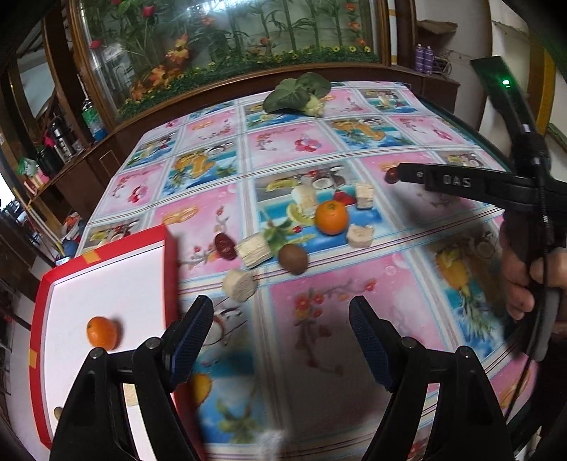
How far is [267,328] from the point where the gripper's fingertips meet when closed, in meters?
0.043

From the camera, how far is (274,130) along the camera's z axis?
35.7 centimetres

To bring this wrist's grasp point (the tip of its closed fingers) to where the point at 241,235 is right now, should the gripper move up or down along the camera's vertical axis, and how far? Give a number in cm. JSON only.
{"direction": "up", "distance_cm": 3.9}

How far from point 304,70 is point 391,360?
134.2 centimetres

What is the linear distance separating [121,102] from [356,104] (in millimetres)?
1367

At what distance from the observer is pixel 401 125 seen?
0.332 metres

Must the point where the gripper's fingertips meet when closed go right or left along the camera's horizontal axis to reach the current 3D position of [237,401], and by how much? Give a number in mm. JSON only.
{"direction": "left", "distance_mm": 31}

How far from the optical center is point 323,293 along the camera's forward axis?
0.551 ft

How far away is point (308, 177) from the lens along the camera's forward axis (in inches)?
10.10

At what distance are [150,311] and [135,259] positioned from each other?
7.4cm

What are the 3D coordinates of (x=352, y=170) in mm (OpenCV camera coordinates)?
(90, -88, 256)

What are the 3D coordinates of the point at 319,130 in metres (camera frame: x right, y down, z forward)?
(0.064, -0.185, 0.335)

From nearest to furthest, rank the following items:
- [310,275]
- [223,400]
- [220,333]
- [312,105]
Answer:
1. [223,400]
2. [220,333]
3. [310,275]
4. [312,105]

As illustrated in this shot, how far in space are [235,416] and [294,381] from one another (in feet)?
0.168

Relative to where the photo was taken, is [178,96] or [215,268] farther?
[178,96]

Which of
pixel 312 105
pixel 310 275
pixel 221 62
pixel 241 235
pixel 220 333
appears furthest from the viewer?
pixel 221 62

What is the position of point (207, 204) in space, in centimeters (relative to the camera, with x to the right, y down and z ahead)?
(-9.1, -4.4, 25.6)

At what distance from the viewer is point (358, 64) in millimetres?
938

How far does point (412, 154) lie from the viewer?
0.877 ft

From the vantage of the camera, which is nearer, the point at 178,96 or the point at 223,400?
the point at 223,400

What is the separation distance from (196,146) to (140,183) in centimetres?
12.8

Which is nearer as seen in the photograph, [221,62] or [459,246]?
[459,246]

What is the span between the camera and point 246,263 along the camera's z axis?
180mm

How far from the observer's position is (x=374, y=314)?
9.0cm

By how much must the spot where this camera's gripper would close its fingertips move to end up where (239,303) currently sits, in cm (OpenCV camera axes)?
(-3.4, 1.7, 4.3)

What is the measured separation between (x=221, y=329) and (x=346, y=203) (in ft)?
0.570

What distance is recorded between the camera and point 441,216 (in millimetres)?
194
